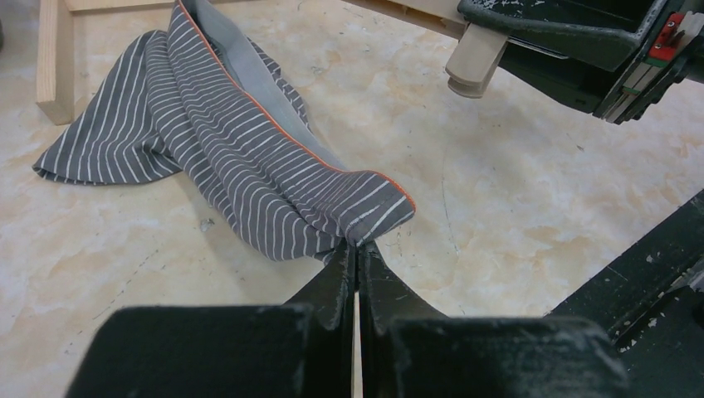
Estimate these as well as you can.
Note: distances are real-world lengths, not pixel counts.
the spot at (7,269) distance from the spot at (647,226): 44.5 cm.
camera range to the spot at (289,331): 3.2 cm.
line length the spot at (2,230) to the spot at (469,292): 29.6 cm.
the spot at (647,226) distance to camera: 28.5 cm.
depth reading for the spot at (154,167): 24.7 cm.
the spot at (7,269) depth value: 20.7 cm.
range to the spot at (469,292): 23.7 cm.
